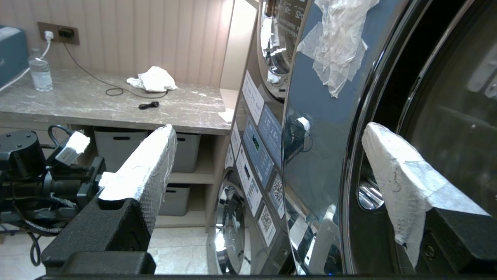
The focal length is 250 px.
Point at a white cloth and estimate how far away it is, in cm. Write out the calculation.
Location: (154, 81)
Opposite edges: (127, 79), (173, 79)
Span in the image = 173 - 127 = 46 px
True span ≈ 26.2 cm
Distance = focal length × true span / span in the image = 250 × 26.2 / 46 = 142.4 cm
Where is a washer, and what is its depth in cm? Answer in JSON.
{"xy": [247, 242], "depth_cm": 90.8}
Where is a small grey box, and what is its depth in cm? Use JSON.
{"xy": [175, 203], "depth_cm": 169.3}
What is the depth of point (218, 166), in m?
1.47
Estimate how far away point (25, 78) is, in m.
1.27
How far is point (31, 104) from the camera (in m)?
1.11
